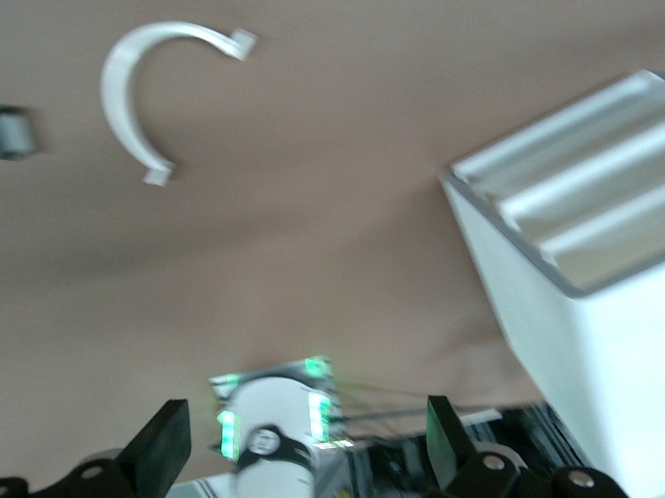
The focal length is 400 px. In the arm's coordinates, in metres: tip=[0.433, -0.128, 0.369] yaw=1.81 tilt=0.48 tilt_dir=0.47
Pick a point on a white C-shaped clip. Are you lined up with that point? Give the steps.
White C-shaped clip: at (130, 49)
Going straight down, the gripper lands at: (286, 141)
Offset right in the image ≈ -0.151 m
Offset up in the image ≈ 0.105 m
Image right, in the arm's axes = (cos(yaw), sin(yaw)) = (cos(1.81), sin(1.81)) = (-0.237, 0.972)
Image up, in the arm's axes = (-sin(yaw), cos(yaw)) = (-0.972, -0.237)
Move = offset right × image right + offset up × image up = -0.151 × (-0.237, 0.972) + 0.105 × (-0.972, -0.237) = (-0.066, -0.172) m
Goal = tip + move = (0.433, -0.128) + (-0.066, -0.172) = (0.367, -0.300) m
Distance to move = √((-0.066)² + (-0.172)²) = 0.184 m
Lined up (within 0.02 m)? 0.184 ≥ 0.02, so no
